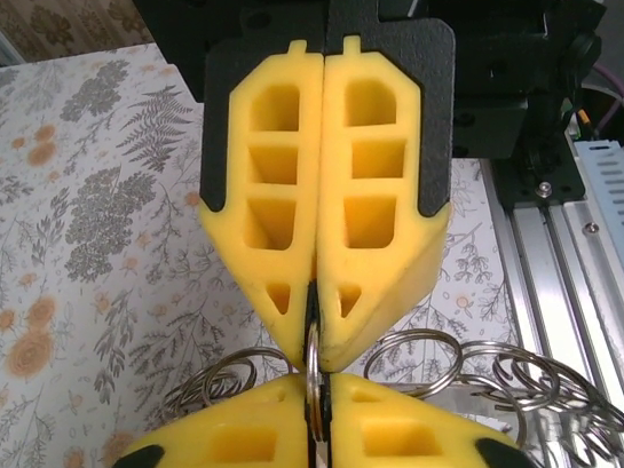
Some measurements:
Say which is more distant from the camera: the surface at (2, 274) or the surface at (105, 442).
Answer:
The surface at (2, 274)
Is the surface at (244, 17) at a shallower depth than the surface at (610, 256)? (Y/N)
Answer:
Y
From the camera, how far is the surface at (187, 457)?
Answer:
61 mm
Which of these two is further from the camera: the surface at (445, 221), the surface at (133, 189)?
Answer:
The surface at (133, 189)
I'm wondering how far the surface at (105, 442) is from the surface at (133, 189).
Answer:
269 mm
